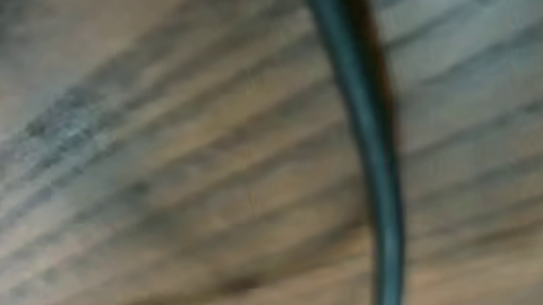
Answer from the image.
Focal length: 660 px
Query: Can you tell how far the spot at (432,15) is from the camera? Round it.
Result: Approximately 6 cm.
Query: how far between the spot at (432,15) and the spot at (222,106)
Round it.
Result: Approximately 3 cm.
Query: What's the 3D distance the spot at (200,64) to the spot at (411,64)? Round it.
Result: Approximately 2 cm.
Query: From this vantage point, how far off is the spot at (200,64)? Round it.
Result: Approximately 7 cm.
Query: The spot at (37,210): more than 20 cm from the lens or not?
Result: No.
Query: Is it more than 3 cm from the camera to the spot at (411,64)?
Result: Yes.
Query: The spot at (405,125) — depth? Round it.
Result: Approximately 8 cm.
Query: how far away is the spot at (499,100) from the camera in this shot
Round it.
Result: Approximately 7 cm.
